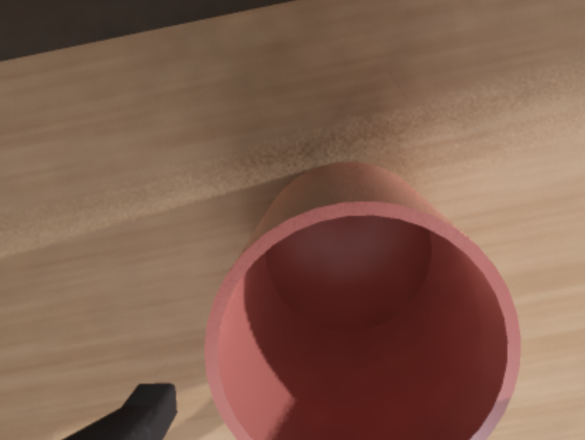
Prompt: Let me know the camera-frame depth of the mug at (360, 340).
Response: roughly 21cm

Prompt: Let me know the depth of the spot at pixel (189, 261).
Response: roughly 22cm

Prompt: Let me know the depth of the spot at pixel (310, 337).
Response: roughly 21cm

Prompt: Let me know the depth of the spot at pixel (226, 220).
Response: roughly 22cm

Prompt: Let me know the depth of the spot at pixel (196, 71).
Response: roughly 21cm

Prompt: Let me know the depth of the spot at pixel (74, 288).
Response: roughly 23cm

